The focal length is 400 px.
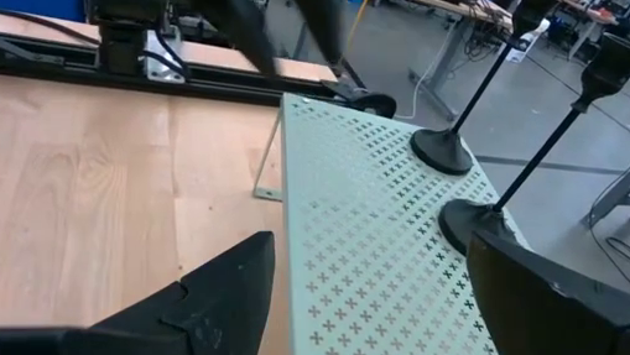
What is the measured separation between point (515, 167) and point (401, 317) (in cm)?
277.2

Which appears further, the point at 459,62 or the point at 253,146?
the point at 459,62

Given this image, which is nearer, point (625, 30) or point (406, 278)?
point (406, 278)

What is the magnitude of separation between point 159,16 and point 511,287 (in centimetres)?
55.6

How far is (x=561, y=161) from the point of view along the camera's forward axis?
3.019m

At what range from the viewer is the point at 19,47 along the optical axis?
539mm

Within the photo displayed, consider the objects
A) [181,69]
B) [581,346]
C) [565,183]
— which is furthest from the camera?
[565,183]

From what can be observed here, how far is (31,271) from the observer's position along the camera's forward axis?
13.13 inches

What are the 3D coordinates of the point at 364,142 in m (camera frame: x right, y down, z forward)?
(0.049, -0.034, 0.389)

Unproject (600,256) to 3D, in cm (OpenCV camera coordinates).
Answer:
(160.8, 44.6, 216.2)

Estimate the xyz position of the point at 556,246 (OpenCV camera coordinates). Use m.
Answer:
(1.309, 0.376, 2.099)

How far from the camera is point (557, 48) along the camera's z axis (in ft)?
19.211

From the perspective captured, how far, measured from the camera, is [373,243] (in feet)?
0.942

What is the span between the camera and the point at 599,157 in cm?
330.9

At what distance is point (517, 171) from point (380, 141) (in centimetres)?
261.1

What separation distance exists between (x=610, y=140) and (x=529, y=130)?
1.157 meters

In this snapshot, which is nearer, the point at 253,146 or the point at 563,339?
the point at 563,339

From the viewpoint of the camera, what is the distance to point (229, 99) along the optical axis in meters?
0.616

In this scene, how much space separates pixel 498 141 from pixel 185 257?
297.9 centimetres

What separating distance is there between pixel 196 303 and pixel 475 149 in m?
2.883

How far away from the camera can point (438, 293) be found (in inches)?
10.52

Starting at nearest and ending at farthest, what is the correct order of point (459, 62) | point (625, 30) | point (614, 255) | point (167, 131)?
point (167, 131), point (614, 255), point (459, 62), point (625, 30)

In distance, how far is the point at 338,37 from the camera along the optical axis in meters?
0.265
